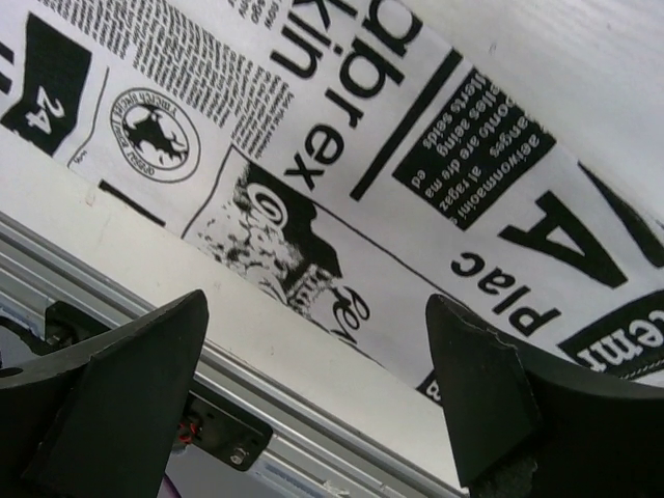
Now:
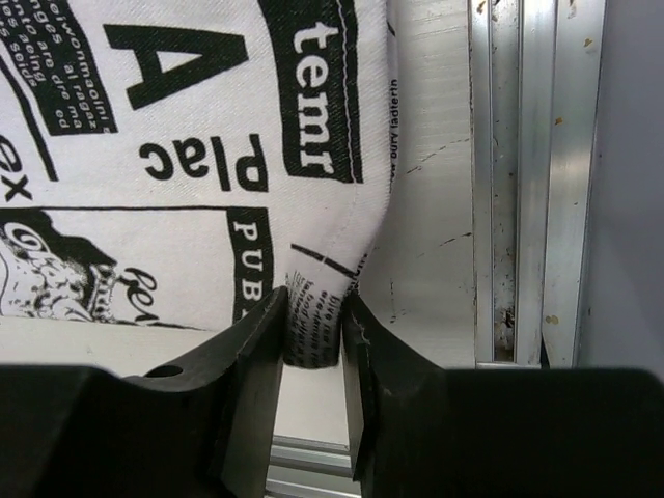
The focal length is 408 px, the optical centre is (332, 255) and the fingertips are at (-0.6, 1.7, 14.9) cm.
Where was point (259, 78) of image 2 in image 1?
[607, 296]
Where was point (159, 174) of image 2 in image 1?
[458, 270]
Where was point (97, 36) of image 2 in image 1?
[531, 187]
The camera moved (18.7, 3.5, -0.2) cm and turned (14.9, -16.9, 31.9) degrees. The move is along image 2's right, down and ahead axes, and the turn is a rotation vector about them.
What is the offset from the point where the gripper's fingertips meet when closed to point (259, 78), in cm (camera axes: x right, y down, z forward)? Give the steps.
Same point in image 1: (607, 296)
Lens distortion: small
Without the rotation = (607, 296) rotated by (-14.9, 16.9, -31.9) degrees = (836, 186)
Disparity in x = 836 - 259 = 577 px
Pixels from centre = 836 - 332 = 504 px
Depth = (focal length × move right - pixels from centre × move ahead) / disparity = (408 × 18.7 - 504 × (-0.2)) / 577 = (7629.6 - (-100.8)) / 577 = 7730.4 / 577 = 13.4 cm
Right of the camera = (x - centre x) × depth / focal length = (259 - 332) × 13.4 / 408 = -2.4 cm
Down from the camera = (y - centre y) × depth / focal length = (78 - 255) × 13.4 / 408 = -5.8 cm
From the fingertips = (right, down, depth) - fingertips = (-2.4, -5.8, 13.4) - (-0.6, 1.7, 14.9) = (-1.8, -7.5, -1.5) cm
Between the fingers? no
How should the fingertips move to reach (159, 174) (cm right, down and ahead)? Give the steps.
Same point in image 1: (458, 270)
Lens distortion: small
Without the rotation = (458, 270) rotated by (-14.9, 16.9, -31.9) degrees = (624, 265)
Disparity in x = 624 - 159 = 465 px
Pixels from centre = 624 - 332 = 292 px
Depth = (focal length × move right - pixels from centre × move ahead) / disparity = (408 × 18.7 - 292 × (-0.2)) / 465 = (7629.6 - (-58.4)) / 465 = 7688 / 465 = 16.5 cm
Right of the camera = (x - centre x) × depth / focal length = (159 - 332) × 16.5 / 408 = -7.0 cm
Down from the camera = (y - centre y) × depth / focal length = (174 - 255) × 16.5 / 408 = -3.3 cm
From the fingertips = (right, down, depth) - fingertips = (-7.0, -3.3, 16.5) - (-0.6, 1.7, 14.9) = (-6.4, -5.0, 1.6) cm
Between the fingers? no
